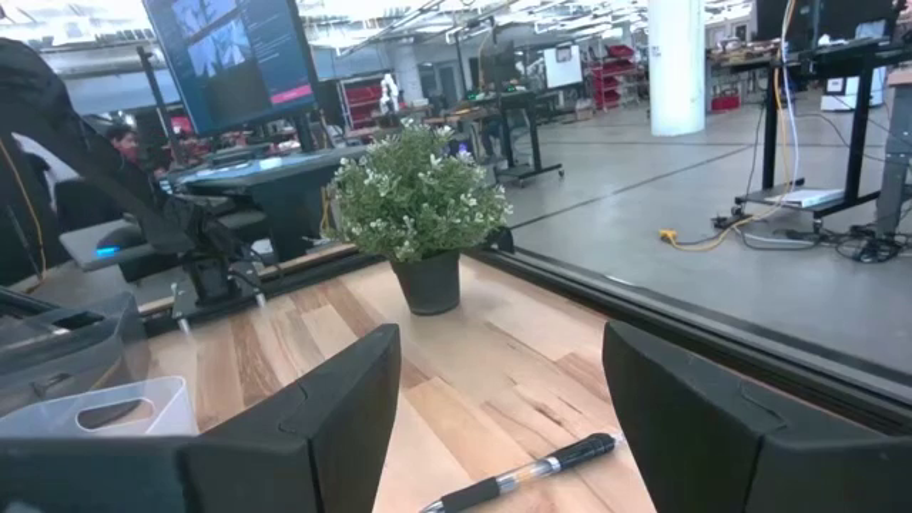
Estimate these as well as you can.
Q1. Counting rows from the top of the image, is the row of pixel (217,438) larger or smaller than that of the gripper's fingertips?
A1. Larger.

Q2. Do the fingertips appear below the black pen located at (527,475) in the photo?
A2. No.

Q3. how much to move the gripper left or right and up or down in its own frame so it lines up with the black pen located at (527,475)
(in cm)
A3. Right by 3.6 centimeters and down by 18.3 centimeters.

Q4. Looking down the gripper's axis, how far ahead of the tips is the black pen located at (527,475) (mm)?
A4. 136 millimeters.

